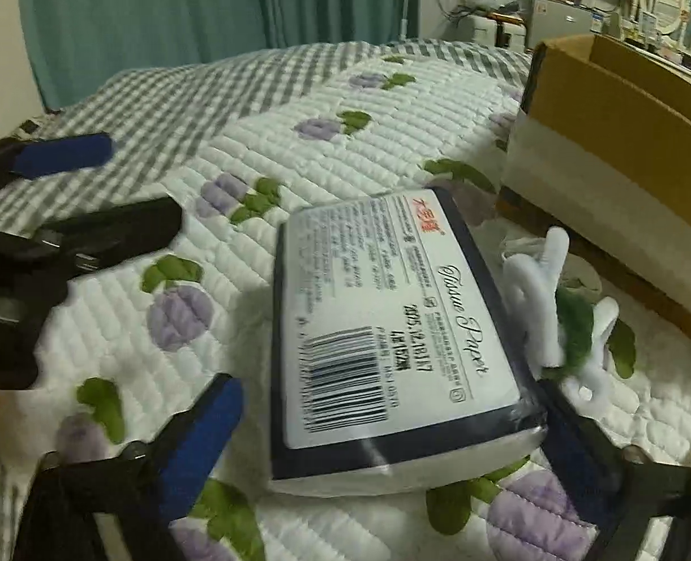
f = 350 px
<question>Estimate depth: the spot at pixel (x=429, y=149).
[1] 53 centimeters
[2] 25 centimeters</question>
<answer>[2] 25 centimeters</answer>
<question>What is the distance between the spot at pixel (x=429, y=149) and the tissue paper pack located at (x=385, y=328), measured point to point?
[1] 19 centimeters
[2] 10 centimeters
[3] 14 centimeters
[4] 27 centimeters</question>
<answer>[1] 19 centimeters</answer>
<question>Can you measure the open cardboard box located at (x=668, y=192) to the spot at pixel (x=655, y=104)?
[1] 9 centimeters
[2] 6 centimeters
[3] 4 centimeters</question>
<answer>[3] 4 centimeters</answer>
